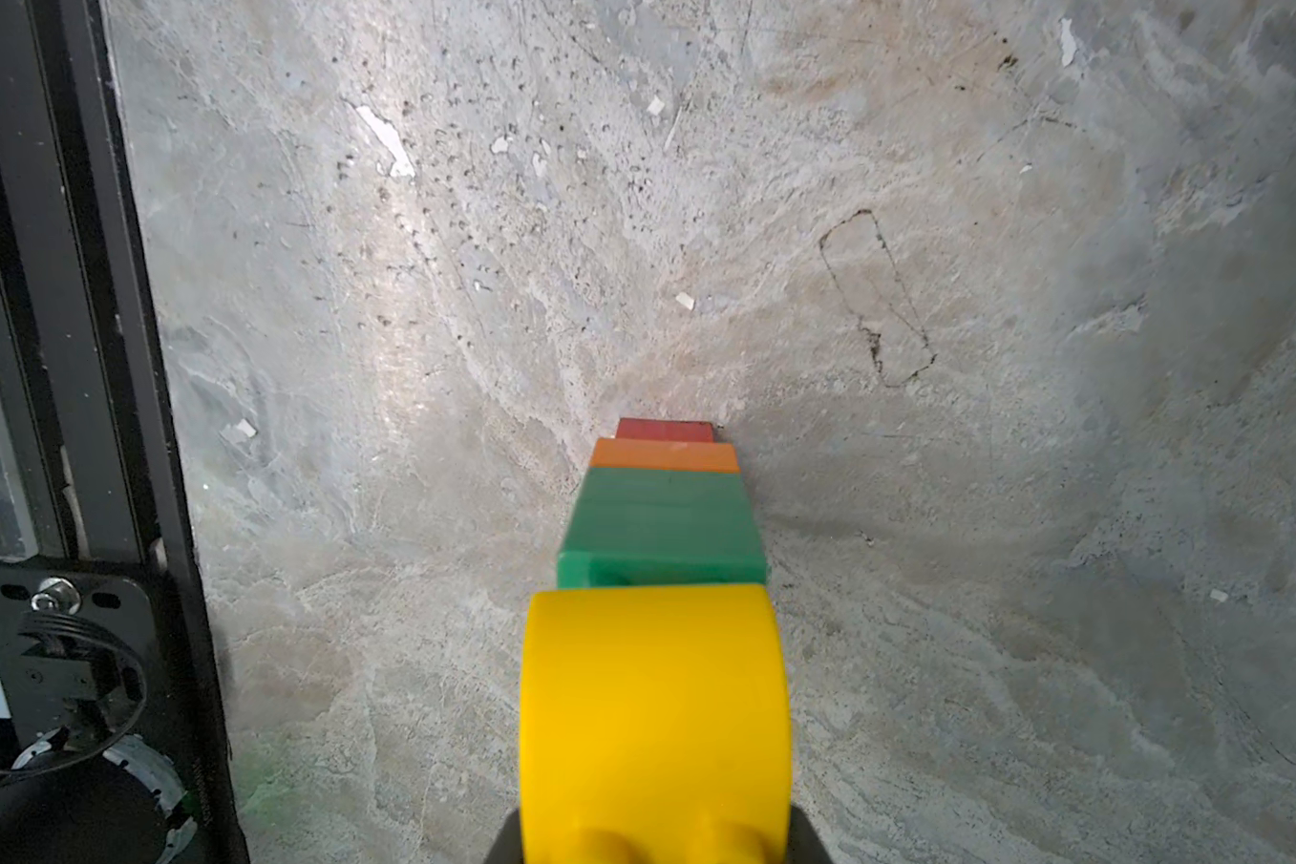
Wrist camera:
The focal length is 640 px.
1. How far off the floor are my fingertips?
I'd estimate 150 mm.
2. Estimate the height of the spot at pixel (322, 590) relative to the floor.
It's 0 mm up.
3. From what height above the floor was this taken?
The camera is at 223 mm.
